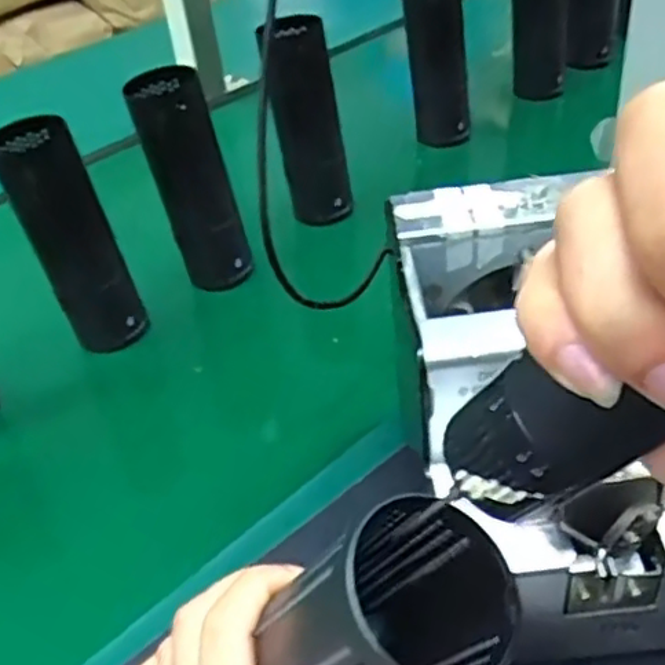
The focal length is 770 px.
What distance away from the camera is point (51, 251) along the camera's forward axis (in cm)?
52.7

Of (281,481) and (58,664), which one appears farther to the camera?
(281,481)

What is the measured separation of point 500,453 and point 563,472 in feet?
0.048

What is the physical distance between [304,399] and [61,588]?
0.230 meters

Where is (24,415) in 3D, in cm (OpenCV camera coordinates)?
(-22.7, 6.1, 56.4)

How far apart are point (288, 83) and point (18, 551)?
0.408 m

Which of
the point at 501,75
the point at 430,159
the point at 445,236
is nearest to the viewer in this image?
the point at 445,236

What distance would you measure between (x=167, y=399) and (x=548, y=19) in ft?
1.919

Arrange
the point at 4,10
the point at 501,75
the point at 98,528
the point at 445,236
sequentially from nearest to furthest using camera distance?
the point at 445,236 < the point at 98,528 < the point at 501,75 < the point at 4,10

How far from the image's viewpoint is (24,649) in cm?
52.4

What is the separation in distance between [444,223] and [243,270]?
11.44 inches

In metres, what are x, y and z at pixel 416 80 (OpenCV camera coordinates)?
(0.085, -0.254, 0.777)

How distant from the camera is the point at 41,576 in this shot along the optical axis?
1.781 ft

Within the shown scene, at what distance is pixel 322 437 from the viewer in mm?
629

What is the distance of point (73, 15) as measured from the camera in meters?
1.913

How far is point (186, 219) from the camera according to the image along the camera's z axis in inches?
23.40

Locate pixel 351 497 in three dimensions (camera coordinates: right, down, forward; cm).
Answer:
(1.1, 9.4, 43.8)

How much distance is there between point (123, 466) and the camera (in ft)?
1.930

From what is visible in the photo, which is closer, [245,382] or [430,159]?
[245,382]

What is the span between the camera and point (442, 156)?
0.779 m

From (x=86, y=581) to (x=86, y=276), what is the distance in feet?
0.724

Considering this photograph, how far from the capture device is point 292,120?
0.636 m

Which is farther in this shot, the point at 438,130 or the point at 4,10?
the point at 4,10
